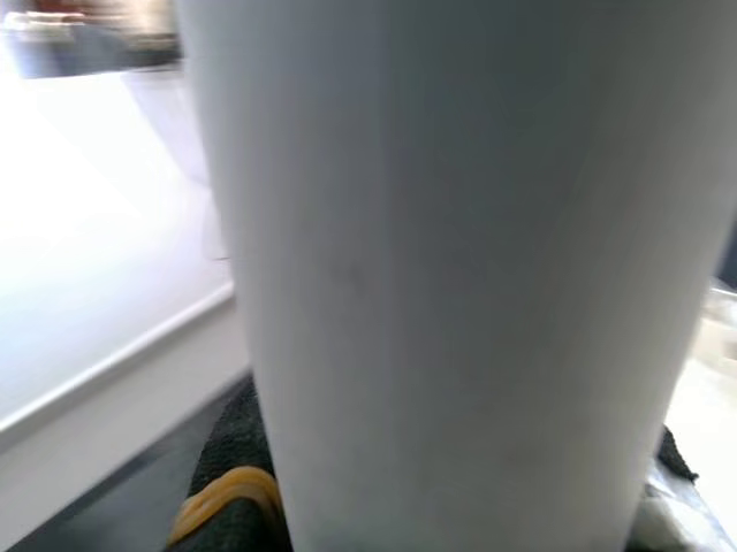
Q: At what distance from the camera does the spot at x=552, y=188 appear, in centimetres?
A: The camera is 4.3 centimetres from the spot at x=552, y=188.
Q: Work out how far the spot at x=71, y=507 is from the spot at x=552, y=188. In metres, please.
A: Approximately 0.333 metres.
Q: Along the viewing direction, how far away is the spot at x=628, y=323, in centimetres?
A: 5.1 centimetres from the camera.
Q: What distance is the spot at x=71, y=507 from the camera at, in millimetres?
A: About 274 millimetres from the camera.
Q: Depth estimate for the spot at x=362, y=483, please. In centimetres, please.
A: The depth is 6.1 centimetres.
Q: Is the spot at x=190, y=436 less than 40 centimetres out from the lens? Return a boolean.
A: True
